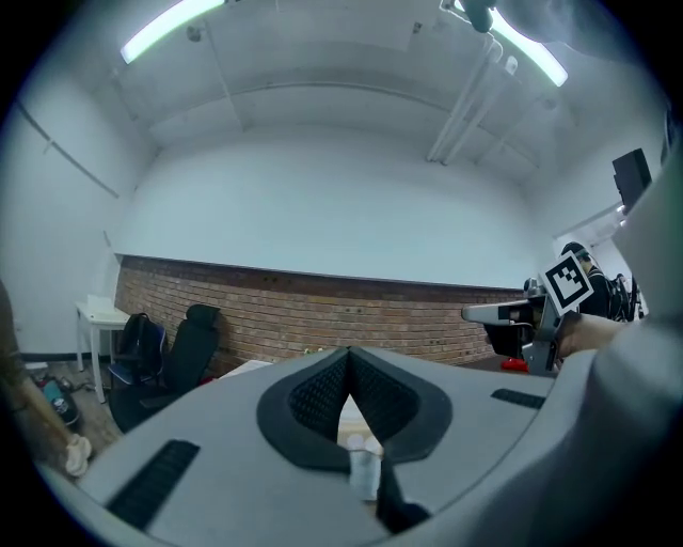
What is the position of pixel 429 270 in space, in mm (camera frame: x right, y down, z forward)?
(640, -5, 1146)

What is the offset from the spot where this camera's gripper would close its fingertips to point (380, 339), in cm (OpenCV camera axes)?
(25.5, 45.4, 103.1)

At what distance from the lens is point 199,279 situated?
1.121m

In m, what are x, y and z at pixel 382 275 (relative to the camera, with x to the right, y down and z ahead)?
(0.260, 0.025, 1.106)

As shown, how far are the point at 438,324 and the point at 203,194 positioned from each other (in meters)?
2.412

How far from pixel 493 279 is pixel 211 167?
301.1 centimetres

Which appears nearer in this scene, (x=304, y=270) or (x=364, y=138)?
(x=304, y=270)

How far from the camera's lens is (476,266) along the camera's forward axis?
1.203 m

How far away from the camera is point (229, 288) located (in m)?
1.132

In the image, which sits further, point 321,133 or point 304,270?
point 321,133

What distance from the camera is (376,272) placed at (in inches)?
43.52

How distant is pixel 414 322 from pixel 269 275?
119.8cm

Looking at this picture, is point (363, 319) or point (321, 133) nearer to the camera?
point (363, 319)

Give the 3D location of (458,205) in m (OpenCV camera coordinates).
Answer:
(1.106, -0.647, 1.329)

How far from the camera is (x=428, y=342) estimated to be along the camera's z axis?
1.159 metres

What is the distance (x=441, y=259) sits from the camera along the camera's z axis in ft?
3.862

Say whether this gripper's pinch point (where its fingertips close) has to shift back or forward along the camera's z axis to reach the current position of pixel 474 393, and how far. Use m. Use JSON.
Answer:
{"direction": "back", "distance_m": 0.067}

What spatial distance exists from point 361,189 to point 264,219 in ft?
2.678

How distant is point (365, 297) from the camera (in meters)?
1.206

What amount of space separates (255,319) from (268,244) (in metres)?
0.577

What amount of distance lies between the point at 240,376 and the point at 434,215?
156.3 cm

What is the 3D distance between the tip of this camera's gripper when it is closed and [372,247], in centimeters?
107.8

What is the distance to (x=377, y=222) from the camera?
119.5cm

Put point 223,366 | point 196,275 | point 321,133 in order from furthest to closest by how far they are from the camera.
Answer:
point 321,133 > point 196,275 > point 223,366

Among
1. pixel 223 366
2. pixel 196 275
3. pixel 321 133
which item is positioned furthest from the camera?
pixel 321 133

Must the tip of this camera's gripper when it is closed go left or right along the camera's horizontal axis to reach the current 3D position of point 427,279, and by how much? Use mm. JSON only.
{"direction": "right", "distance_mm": 604}

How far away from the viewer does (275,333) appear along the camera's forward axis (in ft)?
3.578
